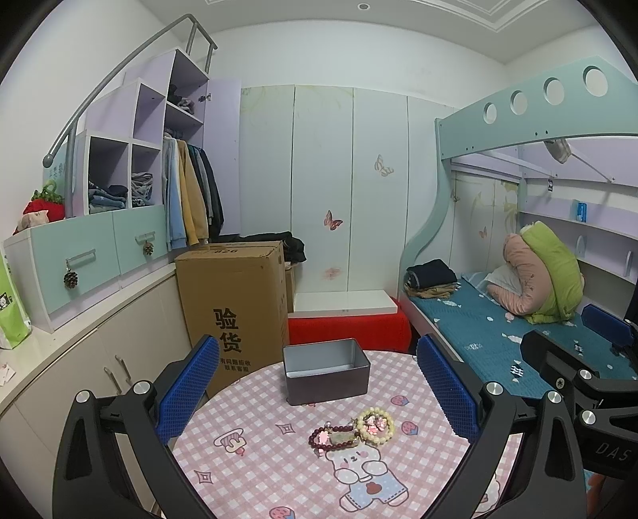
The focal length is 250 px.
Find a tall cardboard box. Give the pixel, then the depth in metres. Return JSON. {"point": [235, 303], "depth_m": 0.98}
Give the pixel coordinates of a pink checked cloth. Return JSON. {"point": [255, 471]}
